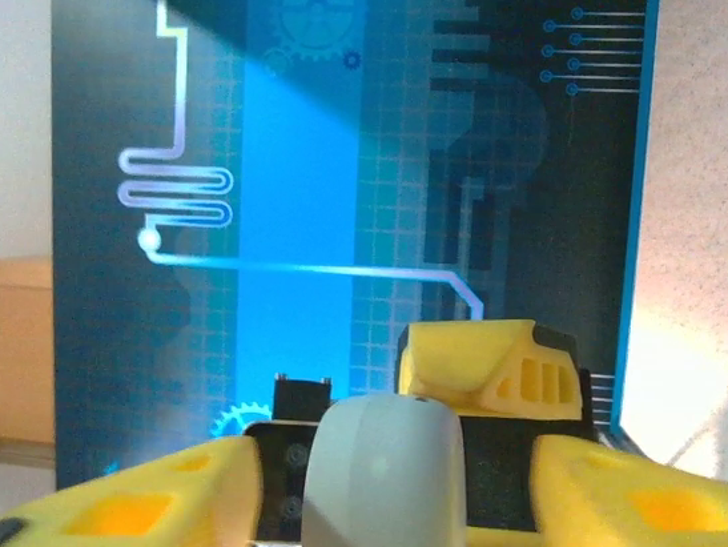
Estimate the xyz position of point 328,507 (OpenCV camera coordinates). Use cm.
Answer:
(-0.6, 3.9, 8.7)

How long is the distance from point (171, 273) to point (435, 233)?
44.4cm

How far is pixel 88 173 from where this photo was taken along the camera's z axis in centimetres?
89.7

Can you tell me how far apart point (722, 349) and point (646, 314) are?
18.9 cm

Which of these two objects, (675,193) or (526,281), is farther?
(526,281)

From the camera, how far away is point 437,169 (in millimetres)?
800

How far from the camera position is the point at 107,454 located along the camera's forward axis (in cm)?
93.3

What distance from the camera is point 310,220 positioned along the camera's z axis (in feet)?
2.75

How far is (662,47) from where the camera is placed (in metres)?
0.64

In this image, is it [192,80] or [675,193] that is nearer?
[675,193]

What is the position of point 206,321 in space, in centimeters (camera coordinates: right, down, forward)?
(-26.0, 8.0, 88.0)

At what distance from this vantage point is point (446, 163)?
0.80 metres

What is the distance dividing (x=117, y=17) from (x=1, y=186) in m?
0.63

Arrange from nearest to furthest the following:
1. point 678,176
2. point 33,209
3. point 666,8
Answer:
point 678,176 < point 666,8 < point 33,209

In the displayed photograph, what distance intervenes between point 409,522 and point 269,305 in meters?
0.79

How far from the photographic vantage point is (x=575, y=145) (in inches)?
30.08

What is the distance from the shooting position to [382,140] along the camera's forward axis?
0.81m

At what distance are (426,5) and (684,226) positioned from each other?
500 millimetres

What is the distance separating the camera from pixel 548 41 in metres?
0.76

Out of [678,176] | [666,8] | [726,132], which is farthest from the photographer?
[666,8]

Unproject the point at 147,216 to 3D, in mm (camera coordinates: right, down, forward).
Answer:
(-361, -96, 883)

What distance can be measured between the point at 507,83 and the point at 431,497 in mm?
789

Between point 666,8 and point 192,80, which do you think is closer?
point 666,8
